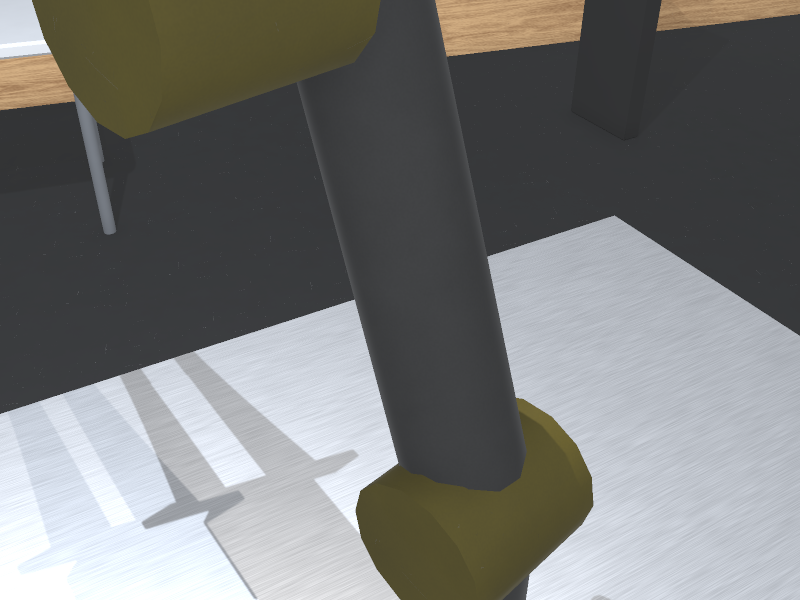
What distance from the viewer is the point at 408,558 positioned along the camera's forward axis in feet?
1.065

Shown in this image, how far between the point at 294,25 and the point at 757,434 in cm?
48.5

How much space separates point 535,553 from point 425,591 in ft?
0.141

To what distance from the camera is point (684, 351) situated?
2.178 ft

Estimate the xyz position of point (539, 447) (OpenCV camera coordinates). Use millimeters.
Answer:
(52, 55, 329)

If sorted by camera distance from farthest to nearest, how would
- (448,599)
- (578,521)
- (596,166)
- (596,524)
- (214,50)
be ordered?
(596,166)
(596,524)
(578,521)
(448,599)
(214,50)

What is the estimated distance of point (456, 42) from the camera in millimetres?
2971

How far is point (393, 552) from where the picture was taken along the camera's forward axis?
0.331m

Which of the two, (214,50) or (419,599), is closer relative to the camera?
(214,50)

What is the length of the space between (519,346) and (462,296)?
0.389 metres

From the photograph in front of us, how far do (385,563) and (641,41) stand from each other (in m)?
2.193

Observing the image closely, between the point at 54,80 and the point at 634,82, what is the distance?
5.482 ft

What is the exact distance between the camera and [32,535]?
51.9 centimetres

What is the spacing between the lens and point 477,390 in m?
0.298

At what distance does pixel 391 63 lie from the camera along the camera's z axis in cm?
25.7

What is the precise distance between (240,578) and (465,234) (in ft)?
0.977

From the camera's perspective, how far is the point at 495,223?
2.082 metres

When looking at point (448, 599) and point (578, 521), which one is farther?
point (578, 521)

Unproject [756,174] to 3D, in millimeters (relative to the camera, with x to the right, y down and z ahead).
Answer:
(930, -327, 2295)

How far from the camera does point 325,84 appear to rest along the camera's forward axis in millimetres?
262

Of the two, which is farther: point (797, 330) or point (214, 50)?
point (797, 330)

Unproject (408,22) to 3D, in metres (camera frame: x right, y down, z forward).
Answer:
(0.002, -0.081, 0.256)

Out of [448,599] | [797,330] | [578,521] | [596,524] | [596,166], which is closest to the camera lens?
[448,599]
